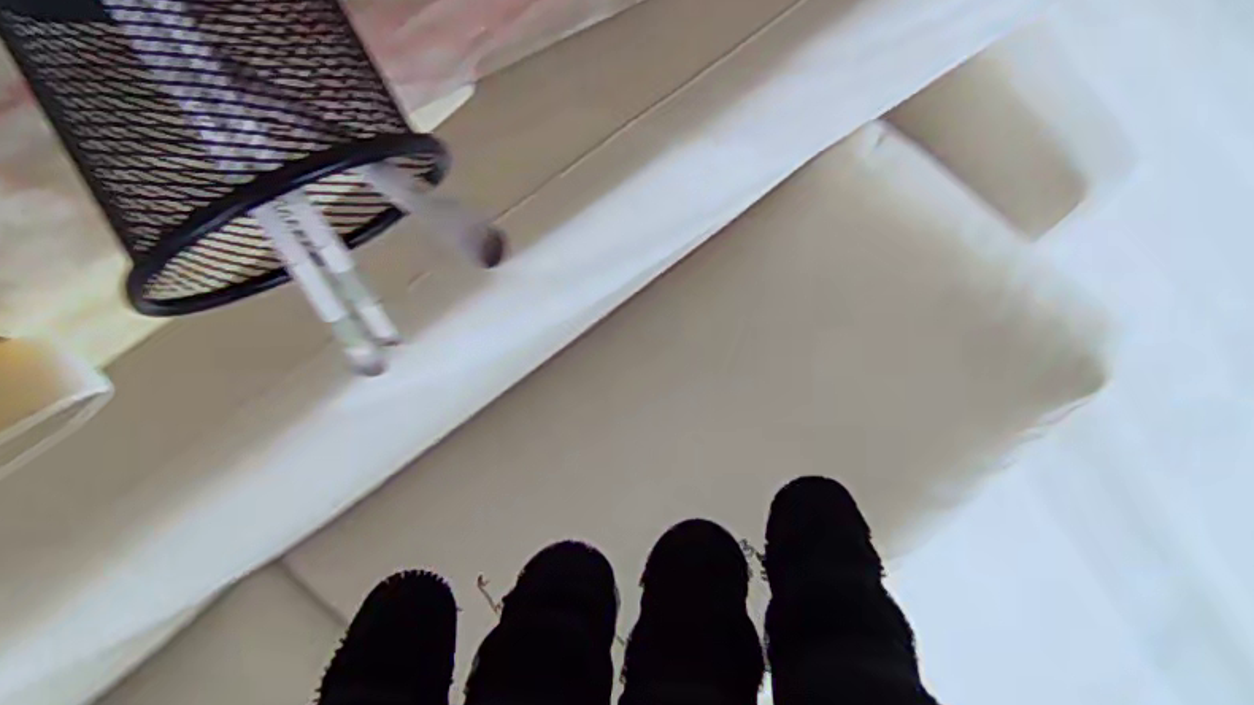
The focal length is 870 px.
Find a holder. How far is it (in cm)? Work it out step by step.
Position in the image: (180, 64)
Opposite edges: (85, 181), (345, 13)
Span in pixels = sqrt((345 - 85)^2 + (181 - 13)^2) = 310 px
Physical span: about 7.4 cm
Depth = focal length * physical span / span in pixels = 870 * 7.4 / 310 = 20.8 cm
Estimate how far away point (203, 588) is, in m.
0.42
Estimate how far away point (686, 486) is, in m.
0.48
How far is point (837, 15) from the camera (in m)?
0.57
